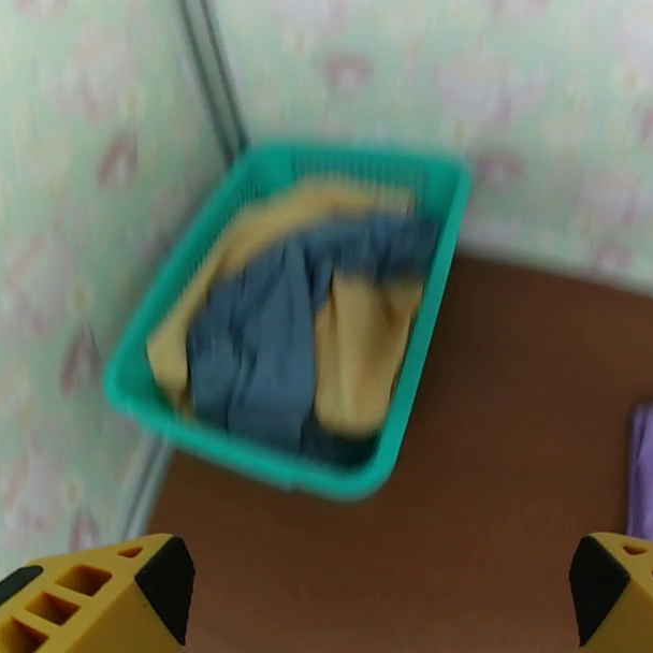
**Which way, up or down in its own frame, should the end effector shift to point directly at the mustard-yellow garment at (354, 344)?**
down

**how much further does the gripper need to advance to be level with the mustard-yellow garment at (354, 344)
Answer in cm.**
28.1 centimetres

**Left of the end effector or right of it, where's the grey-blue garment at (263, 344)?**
left

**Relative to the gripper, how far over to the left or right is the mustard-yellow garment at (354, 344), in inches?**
1.2 inches to the left

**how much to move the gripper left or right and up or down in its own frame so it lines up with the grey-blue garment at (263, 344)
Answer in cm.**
11.8 centimetres to the left / 10.7 centimetres down

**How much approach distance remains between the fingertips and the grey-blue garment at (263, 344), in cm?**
30.2 centimetres

